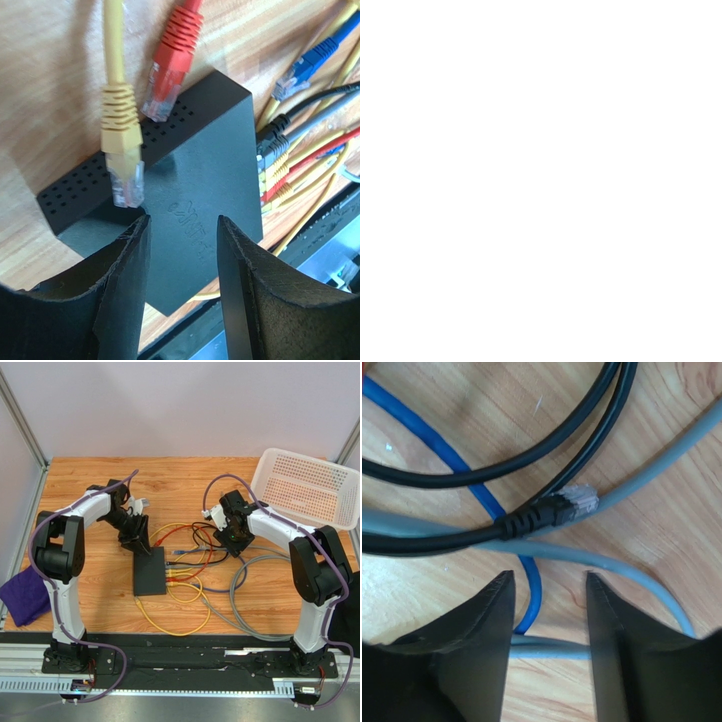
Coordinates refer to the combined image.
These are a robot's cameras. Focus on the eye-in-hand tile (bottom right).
camera depth of the black plug near (564, 506) (centimeters) ... 12.9
hand lateral shift for the black plug near (564, 506) (centimeters) ... right by 0.7
